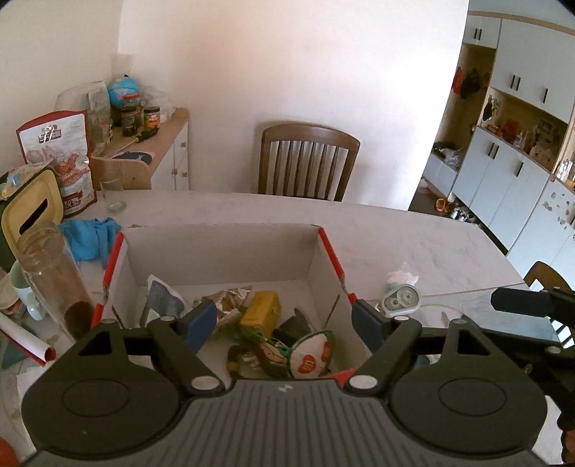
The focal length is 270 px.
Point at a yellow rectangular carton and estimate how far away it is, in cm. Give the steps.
Location: (261, 309)
Edges: (249, 304), (279, 319)
Size in the image = sqrt((279 - 249)^2 + (319 - 304)^2) = 34 px
Actual size ≈ 4.4 cm
Depth = focal length * actual size / size in the image = 270 * 4.4 / 34 = 34.9 cm
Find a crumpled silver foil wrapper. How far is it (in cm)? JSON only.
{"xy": [224, 300], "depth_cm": 30.9}
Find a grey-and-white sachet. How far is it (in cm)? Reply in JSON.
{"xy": [161, 300], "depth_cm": 30.5}
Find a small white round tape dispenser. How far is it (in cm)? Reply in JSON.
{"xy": [400, 300], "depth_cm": 38.7}
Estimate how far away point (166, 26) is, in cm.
75.5
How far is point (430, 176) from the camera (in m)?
2.785
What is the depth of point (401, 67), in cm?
99.5
